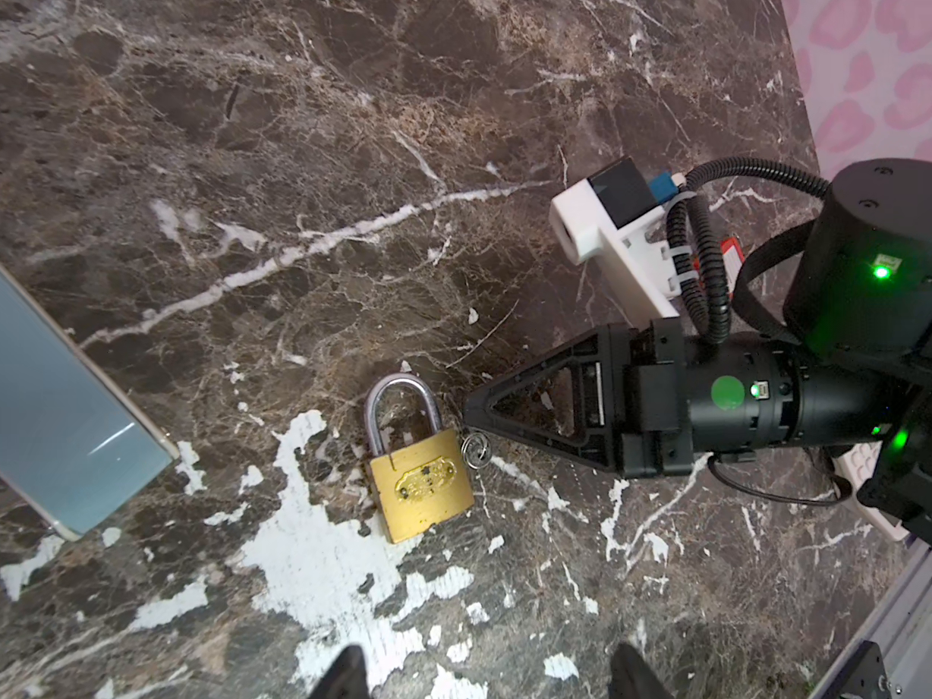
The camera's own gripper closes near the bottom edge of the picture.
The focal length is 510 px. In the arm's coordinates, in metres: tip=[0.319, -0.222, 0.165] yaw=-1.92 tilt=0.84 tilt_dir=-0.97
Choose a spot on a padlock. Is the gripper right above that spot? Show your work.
Padlock: pixel (421, 475)
Where the gripper would land: (281, 567)
Gap right in the picture ≈ 0.057 m
Gap up in the picture ≈ 0.037 m
Picture right, in the arm's axes = (cos(yaw), sin(yaw)) = (cos(-1.92), sin(-1.92)) = (-0.342, -0.940)
Picture up, in the arm's axes = (-sin(yaw), cos(yaw)) = (0.940, -0.342)
Move = gap right × picture right + gap up × picture up = 0.057 × (-0.342, -0.940) + 0.037 × (0.940, -0.342) = (0.015, -0.066) m
Goal = tip + move = (0.319, -0.222) + (0.015, -0.066) = (0.334, -0.288) m
Length of the move = √(0.015² + (-0.066)²) = 0.068 m
Lined up (within 0.02 m)? 0.068 ≥ 0.02, so no
